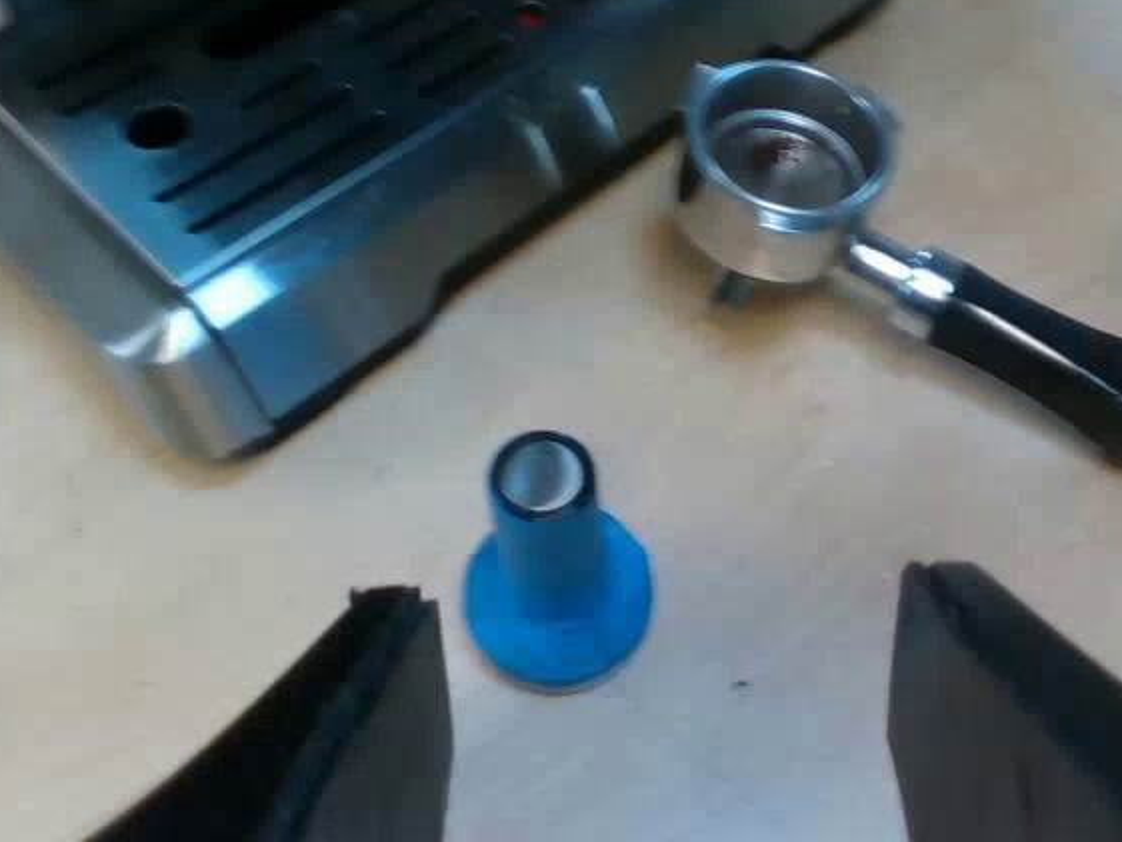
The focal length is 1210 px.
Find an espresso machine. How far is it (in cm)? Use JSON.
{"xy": [347, 141], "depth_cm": 34.8}
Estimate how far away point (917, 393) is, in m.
0.37
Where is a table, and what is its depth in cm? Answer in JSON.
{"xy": [829, 523], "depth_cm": 34.5}
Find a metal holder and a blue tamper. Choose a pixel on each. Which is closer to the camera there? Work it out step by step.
Metal holder: at (787, 165), depth ≈ 36.2 cm
Blue tamper: at (559, 573), depth ≈ 28.3 cm
Compare the depths: 28.3 < 36.2
Closer to the camera: blue tamper
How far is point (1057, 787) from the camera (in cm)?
8.2
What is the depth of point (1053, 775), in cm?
8.3
